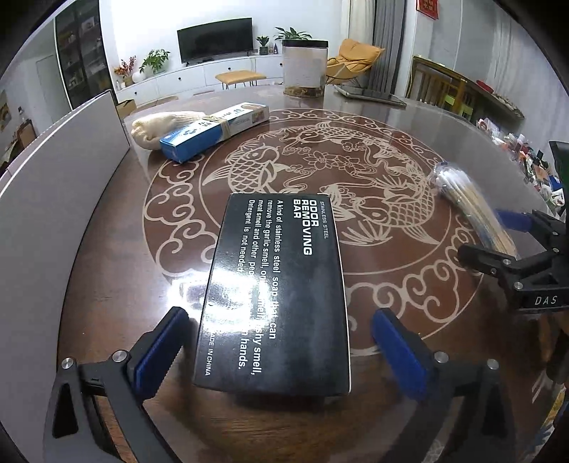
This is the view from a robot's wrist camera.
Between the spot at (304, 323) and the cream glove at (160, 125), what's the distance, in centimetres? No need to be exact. approx. 23 cm
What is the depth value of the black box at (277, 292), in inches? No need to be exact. approx. 4 in
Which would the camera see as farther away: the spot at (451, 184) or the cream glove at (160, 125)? the cream glove at (160, 125)
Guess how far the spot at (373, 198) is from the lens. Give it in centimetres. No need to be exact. approx. 17 cm
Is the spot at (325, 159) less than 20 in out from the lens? yep
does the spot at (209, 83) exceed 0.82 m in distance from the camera yep
